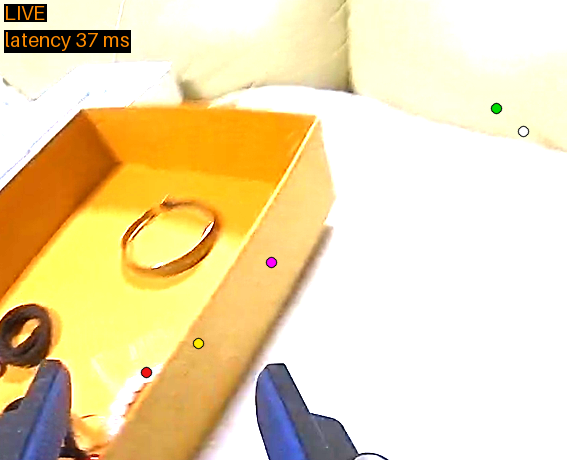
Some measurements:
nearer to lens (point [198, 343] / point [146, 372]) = point [198, 343]
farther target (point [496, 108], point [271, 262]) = point [496, 108]
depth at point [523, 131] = 32.6 centimeters
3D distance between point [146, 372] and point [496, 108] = 29.9 centimeters
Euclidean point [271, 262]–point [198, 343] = 5.8 centimeters
